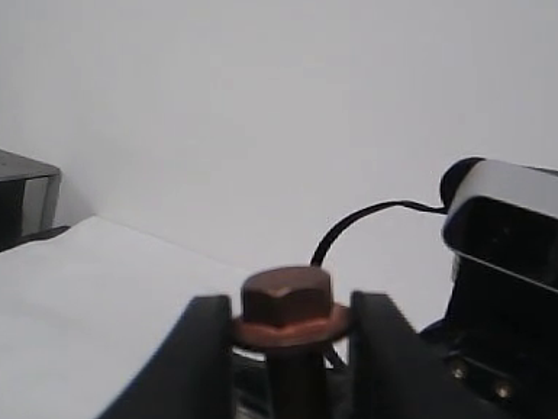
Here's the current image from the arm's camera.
the copper bolt @ (287, 335) to point (205, 50) straight line = 73.7 cm
camera range to the copper bolt @ (287, 335) = 11.1 cm
point (522, 22) distance from viewpoint = 71.5 cm
estimated depth of point (296, 3) = 77.4 cm
point (265, 280) or point (67, 63) in front = point (265, 280)
range point (296, 3) to point (167, 5) = 15.5 cm
sensor-to-point (205, 50) distance = 81.4 cm
